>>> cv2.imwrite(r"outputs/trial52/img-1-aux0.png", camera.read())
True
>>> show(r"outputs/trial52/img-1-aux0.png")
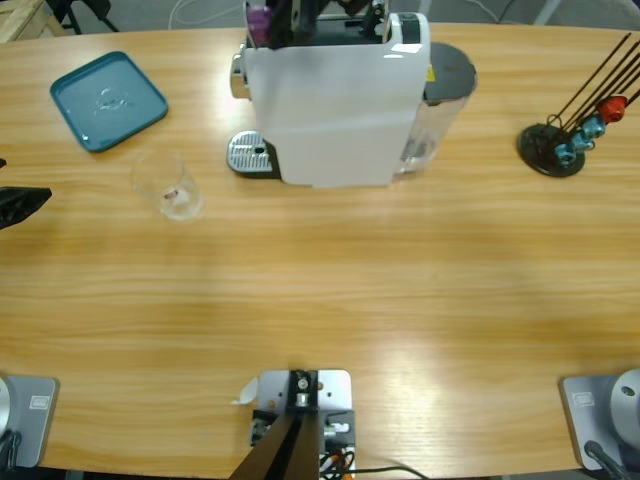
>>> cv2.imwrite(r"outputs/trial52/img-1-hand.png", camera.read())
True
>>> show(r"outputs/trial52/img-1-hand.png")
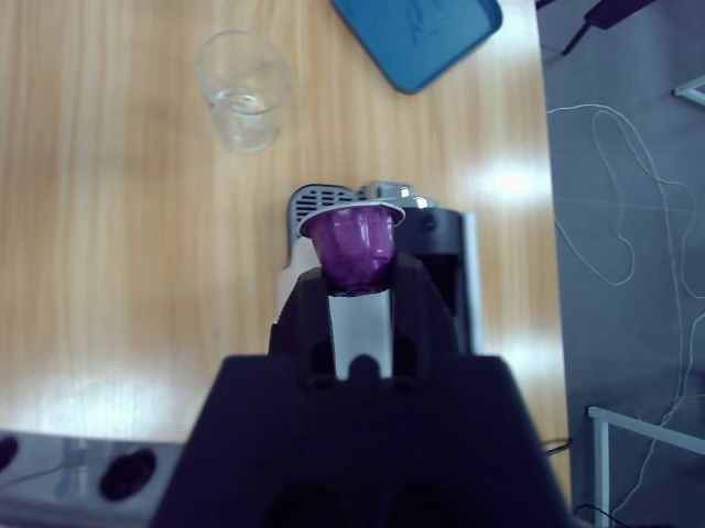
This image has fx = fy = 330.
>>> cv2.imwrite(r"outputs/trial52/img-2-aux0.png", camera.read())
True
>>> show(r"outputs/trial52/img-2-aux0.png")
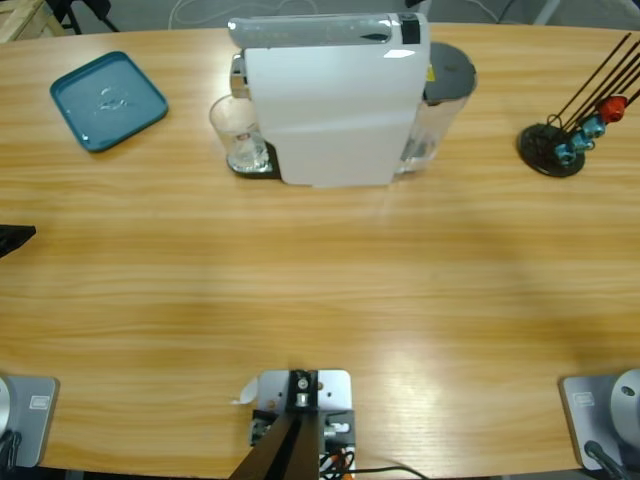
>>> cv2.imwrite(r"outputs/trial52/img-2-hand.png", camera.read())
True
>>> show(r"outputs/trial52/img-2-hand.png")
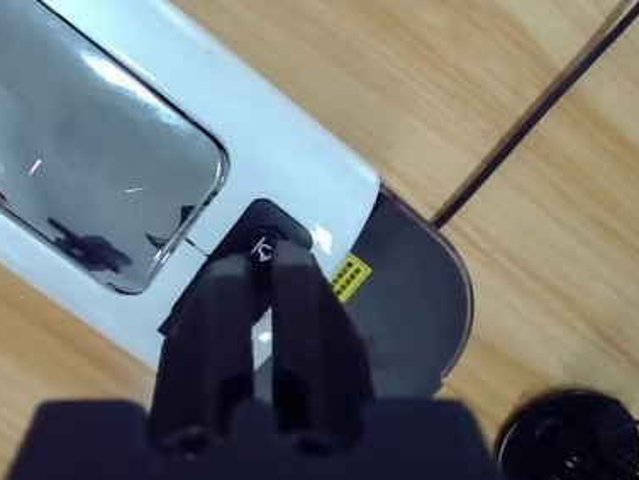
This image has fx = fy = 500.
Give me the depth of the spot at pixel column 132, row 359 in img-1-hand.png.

29.8 cm

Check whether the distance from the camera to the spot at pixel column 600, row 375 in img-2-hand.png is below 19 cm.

no

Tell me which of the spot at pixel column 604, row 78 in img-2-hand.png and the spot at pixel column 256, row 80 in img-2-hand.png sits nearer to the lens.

the spot at pixel column 256, row 80 in img-2-hand.png

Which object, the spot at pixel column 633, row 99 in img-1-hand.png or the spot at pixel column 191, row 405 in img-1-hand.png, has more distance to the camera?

the spot at pixel column 633, row 99 in img-1-hand.png

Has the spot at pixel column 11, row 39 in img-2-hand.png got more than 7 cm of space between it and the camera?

yes

